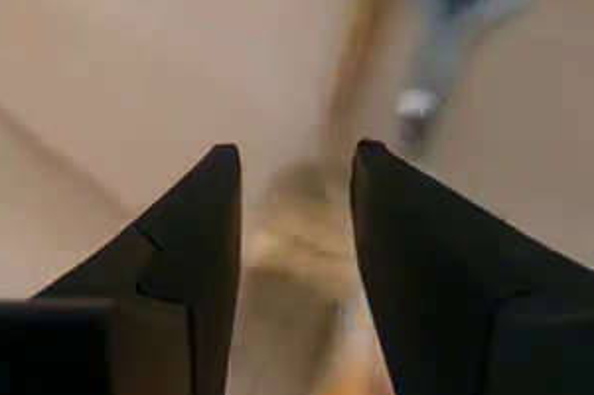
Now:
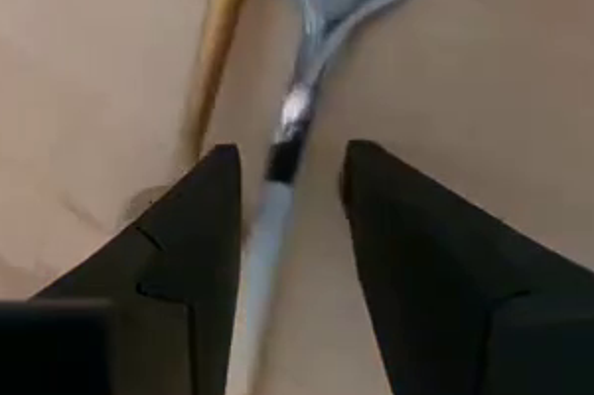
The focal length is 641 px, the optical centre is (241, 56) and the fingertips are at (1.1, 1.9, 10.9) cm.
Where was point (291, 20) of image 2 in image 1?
[415, 28]
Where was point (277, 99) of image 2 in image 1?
[401, 93]
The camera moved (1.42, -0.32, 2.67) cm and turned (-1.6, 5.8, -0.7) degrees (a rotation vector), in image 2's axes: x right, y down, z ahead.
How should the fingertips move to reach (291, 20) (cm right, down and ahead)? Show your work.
In image 1: (415, 28)
Lens distortion: small
Without the rotation = (415, 28) rotated by (1.6, -5.8, 0.7) degrees = (348, 13)
Disparity in x = 348 - 291 = 57 px
Pixels from centre = 348 - 241 = 107 px
Depth = (focal length * move right - pixels from centre * move ahead) / disparity = (641 * 1.42 - 107 * 2.67) / 57 = (910.22 - 285.69) / 57 = 624.53 / 57 = 11.0 cm
Right of the camera = (x - centre x) * depth / focal length = (291 - 241) * 11.0 / 641 = 0.9 cm
Down from the camera = (y - centre y) * depth / focal length = (20 - 56) * 11.0 / 641 = -0.6 cm
Offset = (right, down, depth) - fingertips = (0.9, -0.6, 11.0) - (1.1, 1.9, 10.9) = (-0.2, -2.5, 0.1) cm
Between the fingers? no
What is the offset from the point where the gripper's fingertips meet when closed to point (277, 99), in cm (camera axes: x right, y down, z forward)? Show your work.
In image 1: (401, 93)
Lens distortion: small
Without the rotation = (401, 93) rotated by (1.6, -5.8, 0.7) degrees = (333, 76)
Disparity in x = 333 - 277 = 56 px
Pixels from centre = 333 - 241 = 92 px
Depth = (focal length * move right - pixels from centre * move ahead) / disparity = (641 * 1.42 - 92 * 2.67) / 56 = (910.22 - 245.64) / 56 = 664.58 / 56 = 11.9 cm
Right of the camera = (x - centre x) * depth / focal length = (277 - 241) * 11.9 / 641 = 0.7 cm
Down from the camera = (y - centre y) * depth / focal length = (99 - 56) * 11.9 / 641 = 0.8 cm
Offset = (right, down, depth) - fingertips = (0.7, 0.8, 11.9) - (1.1, 1.9, 10.9) = (-0.4, -1.1, 1.0) cm
Between the fingers? maybe
